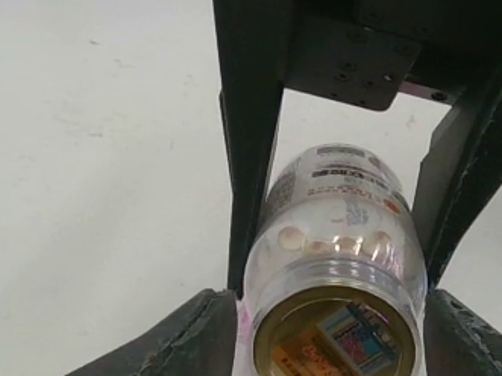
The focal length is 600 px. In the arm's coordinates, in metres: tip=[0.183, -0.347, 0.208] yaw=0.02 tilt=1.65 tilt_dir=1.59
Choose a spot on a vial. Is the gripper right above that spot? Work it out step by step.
Vial: pixel (334, 294)
Spot straight below the gripper: (327, 303)
Error right in the image ≈ 0.003 m
Error up in the image ≈ -0.011 m
Image right, in the arm's axes = (cos(yaw), sin(yaw)) = (cos(0.02), sin(0.02)) = (1.000, 0.020)
Image up, in the arm's axes = (-sin(yaw), cos(yaw)) = (-0.020, 1.000)
Move = error right · image right + error up · image up = 0.003 · (1.000, 0.020) + (-0.011) · (-0.020, 1.000) = (0.003, -0.011) m
Target = tip + move = (0.183, -0.347) + (0.003, -0.011) = (0.186, -0.358) m
Distance to move = √(0.003² + (-0.011)²) = 0.011 m
Lined up (within 0.02 m)? 0.011 < 0.02, so yes
